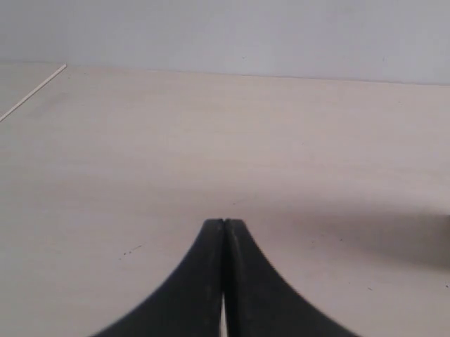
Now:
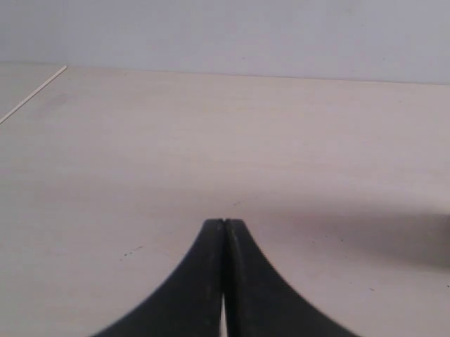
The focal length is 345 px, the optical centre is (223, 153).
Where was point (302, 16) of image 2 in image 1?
[302, 16]
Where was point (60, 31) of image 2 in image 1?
[60, 29]
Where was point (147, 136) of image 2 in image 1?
[146, 135]
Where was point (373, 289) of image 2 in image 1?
[371, 289]
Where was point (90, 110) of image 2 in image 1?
[89, 109]
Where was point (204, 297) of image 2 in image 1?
on the gripper
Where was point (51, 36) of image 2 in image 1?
[51, 34]
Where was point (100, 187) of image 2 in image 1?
[98, 186]
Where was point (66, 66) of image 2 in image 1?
[65, 65]
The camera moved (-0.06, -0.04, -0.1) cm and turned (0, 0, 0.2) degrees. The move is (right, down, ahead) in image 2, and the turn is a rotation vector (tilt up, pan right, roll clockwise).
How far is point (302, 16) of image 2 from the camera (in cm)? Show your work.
In image 1: (302, 16)
Lens distortion: small
With the camera's turn undone = (302, 16) rotated by (0, 0, -0.2) degrees = (302, 16)
Shift in x = 302 - 302 = 0 px, too small to triangulate
Depth by eye ≈ 61.5 cm
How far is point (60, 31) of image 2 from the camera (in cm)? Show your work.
In image 1: (60, 29)
Lens distortion: small
With the camera's turn undone = (60, 29) rotated by (0, 0, -0.2) degrees = (60, 30)
Shift in y = 30 - 31 = -1 px, too small to triangulate
Depth by eye ≈ 66.7 cm
